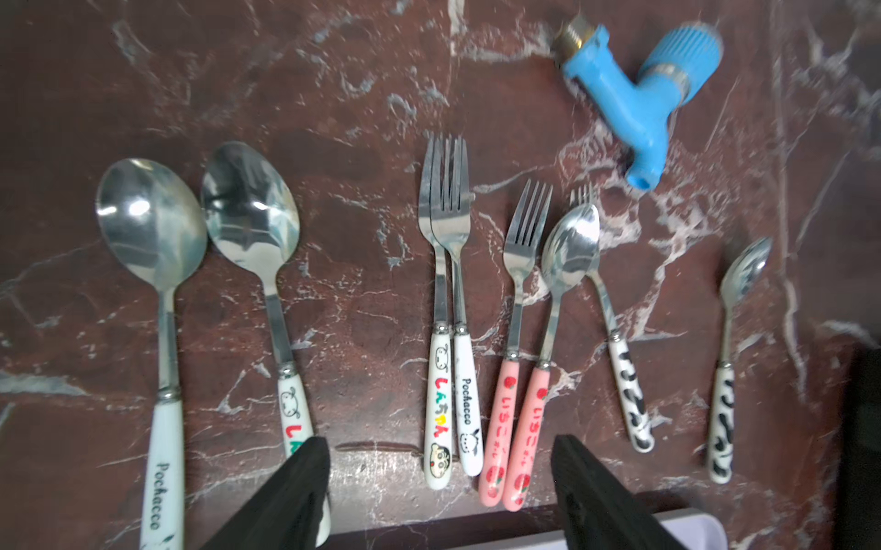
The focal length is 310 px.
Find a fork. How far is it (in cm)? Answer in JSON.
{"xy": [451, 195], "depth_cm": 17.5}
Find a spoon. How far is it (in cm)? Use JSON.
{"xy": [148, 212], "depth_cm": 12.2}
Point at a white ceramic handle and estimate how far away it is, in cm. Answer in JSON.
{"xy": [163, 478], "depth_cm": 13.3}
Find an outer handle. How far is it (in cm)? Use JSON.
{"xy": [521, 463], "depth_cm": 18.7}
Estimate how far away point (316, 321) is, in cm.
16.0
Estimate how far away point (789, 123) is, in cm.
26.7
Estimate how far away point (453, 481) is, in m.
0.187
